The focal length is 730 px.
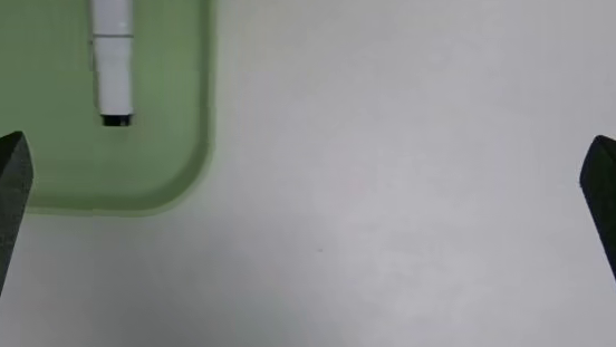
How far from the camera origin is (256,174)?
318 millimetres

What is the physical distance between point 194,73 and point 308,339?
132 mm

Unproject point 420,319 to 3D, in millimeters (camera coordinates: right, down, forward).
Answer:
(51, 68, 339)

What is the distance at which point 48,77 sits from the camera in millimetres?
300

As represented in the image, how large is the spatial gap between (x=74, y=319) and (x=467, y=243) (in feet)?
0.598

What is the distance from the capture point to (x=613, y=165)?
0.377 feet

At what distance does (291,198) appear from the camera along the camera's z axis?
1.056 ft

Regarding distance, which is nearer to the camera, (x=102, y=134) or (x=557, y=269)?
(x=102, y=134)

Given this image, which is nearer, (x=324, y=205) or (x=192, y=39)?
(x=192, y=39)

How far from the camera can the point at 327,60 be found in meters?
0.312

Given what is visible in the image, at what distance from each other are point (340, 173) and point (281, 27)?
0.068 m

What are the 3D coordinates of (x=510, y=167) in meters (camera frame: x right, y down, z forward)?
(0.088, -0.002, 0.328)

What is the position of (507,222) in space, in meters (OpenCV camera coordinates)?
(0.088, 0.022, 0.333)

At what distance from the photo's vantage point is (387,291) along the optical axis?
13.17 inches

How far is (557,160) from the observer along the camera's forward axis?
330 mm

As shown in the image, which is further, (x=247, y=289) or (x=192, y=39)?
(x=247, y=289)

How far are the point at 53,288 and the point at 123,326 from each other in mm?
37

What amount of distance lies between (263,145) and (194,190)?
0.036 m

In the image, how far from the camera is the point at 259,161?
31.7 cm

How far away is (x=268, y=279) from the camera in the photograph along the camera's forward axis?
1.077 feet

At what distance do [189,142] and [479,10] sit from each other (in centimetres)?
13.5
